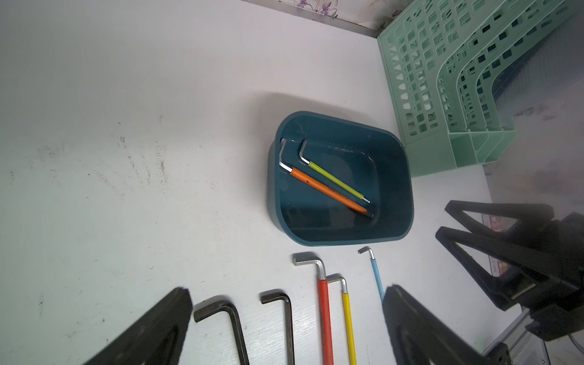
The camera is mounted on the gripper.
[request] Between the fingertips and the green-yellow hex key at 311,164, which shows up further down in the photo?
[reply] the fingertips
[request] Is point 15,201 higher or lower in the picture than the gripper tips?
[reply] higher
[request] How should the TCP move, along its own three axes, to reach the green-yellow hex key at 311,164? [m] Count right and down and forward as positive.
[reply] [0.037, 0.041, 0.245]
